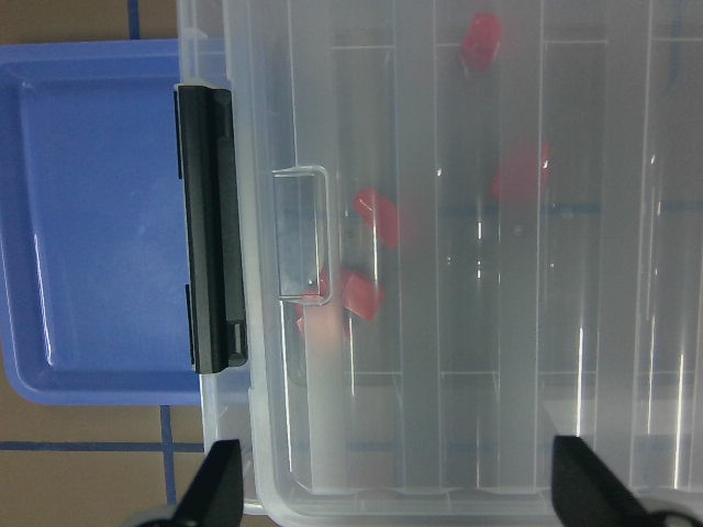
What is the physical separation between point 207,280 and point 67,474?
36.7 cm

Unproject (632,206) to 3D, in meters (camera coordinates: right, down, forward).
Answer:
(0.126, -0.027, 0.231)

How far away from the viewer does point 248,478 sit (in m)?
0.282

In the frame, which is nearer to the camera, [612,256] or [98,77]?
[612,256]

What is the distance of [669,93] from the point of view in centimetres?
22.3

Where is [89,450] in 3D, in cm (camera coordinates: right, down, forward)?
(-27.2, 19.0, 52.1)

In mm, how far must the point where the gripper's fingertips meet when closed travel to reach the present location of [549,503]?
135

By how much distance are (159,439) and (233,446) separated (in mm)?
429

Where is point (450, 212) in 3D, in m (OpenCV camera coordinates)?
(0.045, -0.025, 0.238)

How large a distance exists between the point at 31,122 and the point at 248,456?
0.378 m

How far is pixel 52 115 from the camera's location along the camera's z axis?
1.534 feet

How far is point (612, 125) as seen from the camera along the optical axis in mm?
227

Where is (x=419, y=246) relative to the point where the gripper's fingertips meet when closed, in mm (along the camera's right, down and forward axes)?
(18, -67, 81)

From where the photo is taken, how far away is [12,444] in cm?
52.4

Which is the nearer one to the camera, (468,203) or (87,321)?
(468,203)

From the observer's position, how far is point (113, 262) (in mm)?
487

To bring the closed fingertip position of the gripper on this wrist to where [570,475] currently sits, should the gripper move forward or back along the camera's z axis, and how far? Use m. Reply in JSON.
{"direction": "back", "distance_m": 0.028}

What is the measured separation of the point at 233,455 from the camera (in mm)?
137

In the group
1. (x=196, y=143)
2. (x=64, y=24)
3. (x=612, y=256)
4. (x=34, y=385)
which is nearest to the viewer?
(x=612, y=256)

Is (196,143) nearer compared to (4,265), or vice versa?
(196,143)

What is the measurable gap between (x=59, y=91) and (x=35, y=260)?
0.527 feet

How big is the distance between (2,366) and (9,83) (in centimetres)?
27.2

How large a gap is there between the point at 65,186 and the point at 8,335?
151mm

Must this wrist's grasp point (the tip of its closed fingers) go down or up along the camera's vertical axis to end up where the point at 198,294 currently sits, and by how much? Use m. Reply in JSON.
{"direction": "up", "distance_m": 0.040}

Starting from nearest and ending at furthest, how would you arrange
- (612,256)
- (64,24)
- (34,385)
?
(612,256) < (64,24) < (34,385)

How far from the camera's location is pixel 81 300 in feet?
1.622

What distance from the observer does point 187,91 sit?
0.295 meters
